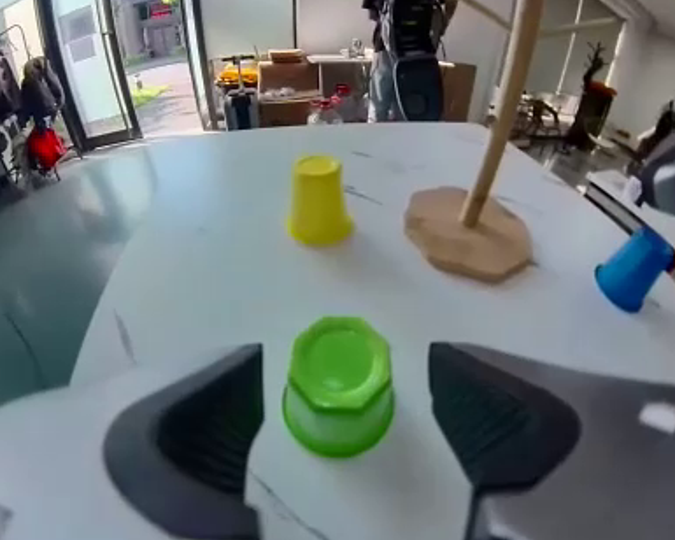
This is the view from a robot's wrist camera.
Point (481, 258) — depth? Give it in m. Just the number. 0.259
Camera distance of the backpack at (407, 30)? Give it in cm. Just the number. 107.2
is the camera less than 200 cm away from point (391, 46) Yes
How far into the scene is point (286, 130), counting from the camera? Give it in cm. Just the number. 50.0
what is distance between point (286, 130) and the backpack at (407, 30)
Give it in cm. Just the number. 128.1
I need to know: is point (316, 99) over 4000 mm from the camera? No
